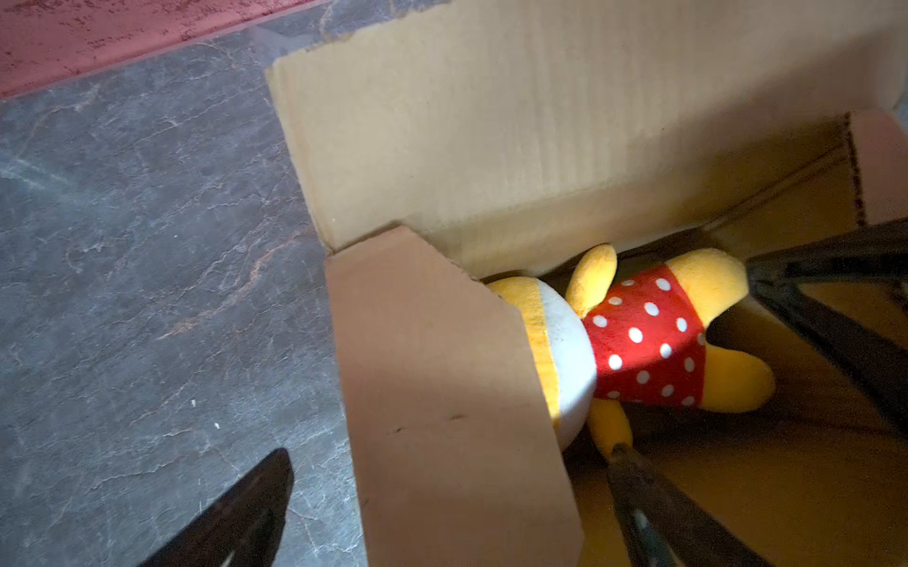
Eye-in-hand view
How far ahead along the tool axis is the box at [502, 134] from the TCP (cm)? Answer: 6.4
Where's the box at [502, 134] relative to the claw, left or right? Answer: right
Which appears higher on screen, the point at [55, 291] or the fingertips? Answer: The point at [55, 291].
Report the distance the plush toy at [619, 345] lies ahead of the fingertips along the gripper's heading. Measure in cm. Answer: 9.1
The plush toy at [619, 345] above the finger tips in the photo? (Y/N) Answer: Y.
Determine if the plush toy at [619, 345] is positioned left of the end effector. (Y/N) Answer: N.
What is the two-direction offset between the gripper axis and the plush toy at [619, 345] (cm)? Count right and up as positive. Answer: [10.2, -2.9]
